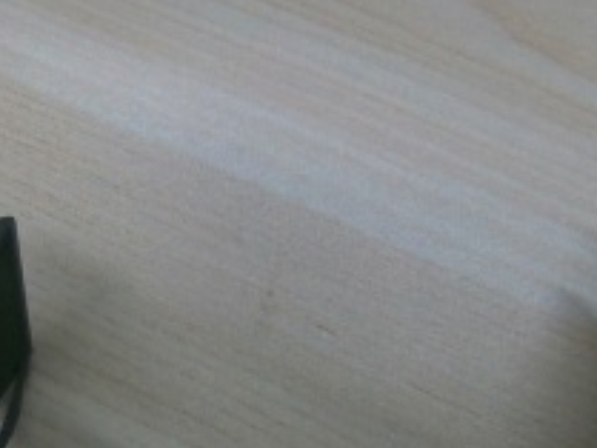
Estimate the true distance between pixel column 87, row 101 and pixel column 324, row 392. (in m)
about 0.069 m
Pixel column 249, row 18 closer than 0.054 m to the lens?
no
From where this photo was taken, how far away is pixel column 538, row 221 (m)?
about 0.109 m
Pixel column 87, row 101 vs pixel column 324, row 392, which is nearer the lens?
pixel column 324, row 392
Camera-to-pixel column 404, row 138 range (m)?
about 0.115 m
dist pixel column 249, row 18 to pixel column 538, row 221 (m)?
about 0.068 m
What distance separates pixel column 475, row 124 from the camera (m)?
about 0.117 m
